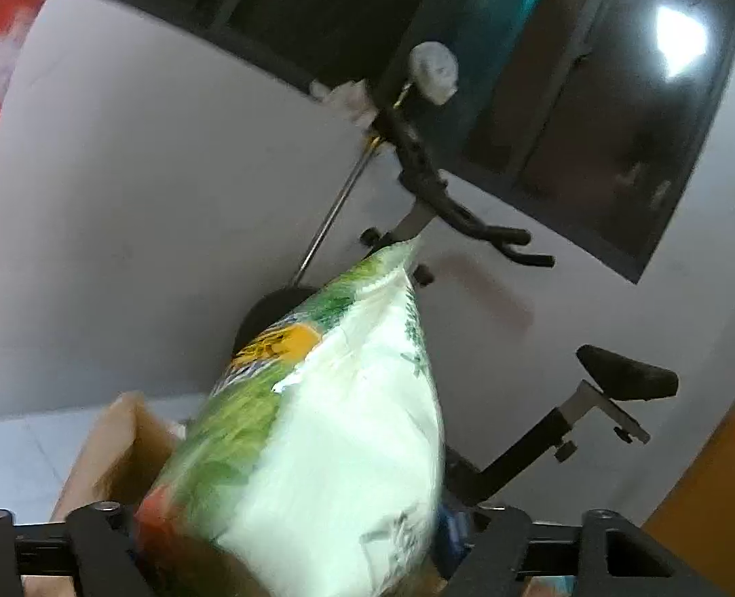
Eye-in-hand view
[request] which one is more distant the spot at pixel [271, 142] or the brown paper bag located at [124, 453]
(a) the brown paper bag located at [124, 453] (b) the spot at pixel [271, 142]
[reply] b
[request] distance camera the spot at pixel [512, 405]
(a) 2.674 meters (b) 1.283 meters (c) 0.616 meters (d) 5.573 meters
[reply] b
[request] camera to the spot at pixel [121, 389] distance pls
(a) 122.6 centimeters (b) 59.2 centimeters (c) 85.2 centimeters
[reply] a
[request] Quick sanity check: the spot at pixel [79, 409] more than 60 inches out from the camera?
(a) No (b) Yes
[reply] a
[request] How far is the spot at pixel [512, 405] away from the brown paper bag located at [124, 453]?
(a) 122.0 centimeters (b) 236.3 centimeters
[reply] a
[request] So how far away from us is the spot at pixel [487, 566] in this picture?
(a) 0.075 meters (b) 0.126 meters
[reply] a
